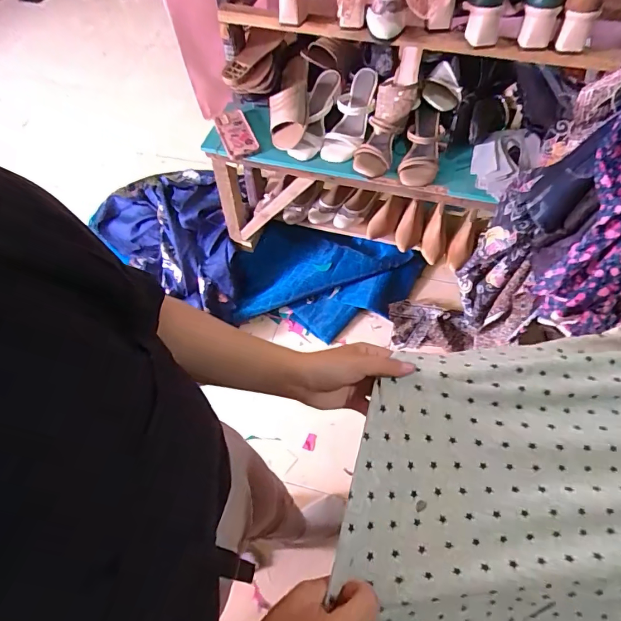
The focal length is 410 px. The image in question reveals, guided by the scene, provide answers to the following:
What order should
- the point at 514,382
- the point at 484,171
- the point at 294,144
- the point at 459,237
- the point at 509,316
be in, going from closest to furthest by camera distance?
the point at 514,382 → the point at 484,171 → the point at 294,144 → the point at 509,316 → the point at 459,237

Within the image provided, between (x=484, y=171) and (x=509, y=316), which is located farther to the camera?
(x=509, y=316)

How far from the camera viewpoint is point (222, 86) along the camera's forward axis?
1.072 meters

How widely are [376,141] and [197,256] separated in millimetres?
761

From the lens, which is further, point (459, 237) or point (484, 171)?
point (459, 237)

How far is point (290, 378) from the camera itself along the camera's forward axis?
0.406 metres

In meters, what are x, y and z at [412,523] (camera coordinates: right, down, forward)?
(0.090, 0.187, 0.361)

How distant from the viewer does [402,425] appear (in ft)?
1.267

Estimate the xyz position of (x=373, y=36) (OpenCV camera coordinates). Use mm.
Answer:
(128, -554, 830)

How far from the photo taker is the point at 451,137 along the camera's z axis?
97.8cm

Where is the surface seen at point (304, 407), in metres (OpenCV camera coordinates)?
(-0.021, 0.313, 1.320)

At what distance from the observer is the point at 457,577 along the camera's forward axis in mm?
346

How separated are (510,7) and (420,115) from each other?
0.247 metres

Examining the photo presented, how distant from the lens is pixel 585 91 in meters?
0.679

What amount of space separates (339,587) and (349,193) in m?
1.208

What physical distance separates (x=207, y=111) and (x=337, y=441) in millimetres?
1034

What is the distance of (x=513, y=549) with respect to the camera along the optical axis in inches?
13.89

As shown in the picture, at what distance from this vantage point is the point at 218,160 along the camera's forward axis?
3.655 ft

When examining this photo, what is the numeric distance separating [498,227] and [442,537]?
757mm

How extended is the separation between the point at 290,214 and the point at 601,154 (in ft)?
3.069

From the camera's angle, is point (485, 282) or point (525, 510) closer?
point (525, 510)

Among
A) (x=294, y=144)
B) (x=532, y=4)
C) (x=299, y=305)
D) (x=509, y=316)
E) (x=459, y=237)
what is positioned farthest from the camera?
(x=299, y=305)

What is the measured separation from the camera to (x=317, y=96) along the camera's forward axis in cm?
99.6
